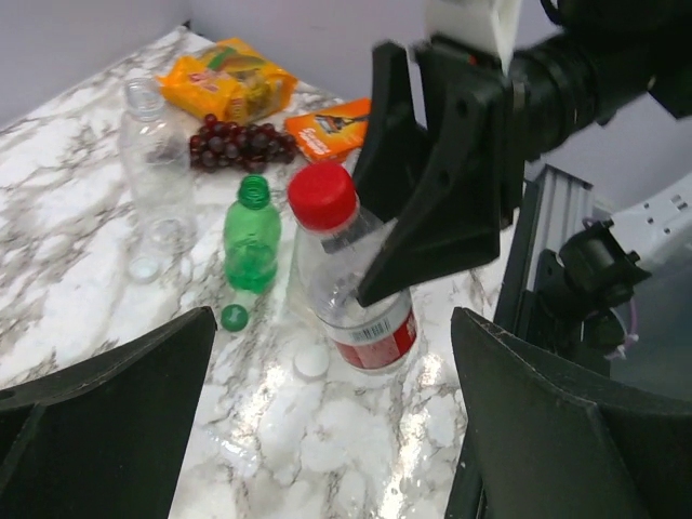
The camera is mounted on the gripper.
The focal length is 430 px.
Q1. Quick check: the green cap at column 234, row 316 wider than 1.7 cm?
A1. Yes

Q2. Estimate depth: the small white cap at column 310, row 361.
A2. 46.3 cm

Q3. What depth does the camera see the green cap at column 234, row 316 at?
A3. 46.7 cm

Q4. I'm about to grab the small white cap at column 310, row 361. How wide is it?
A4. 3.9 cm

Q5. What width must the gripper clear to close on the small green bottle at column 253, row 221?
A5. 5.6 cm

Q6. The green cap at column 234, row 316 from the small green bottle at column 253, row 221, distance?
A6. 12.1 cm

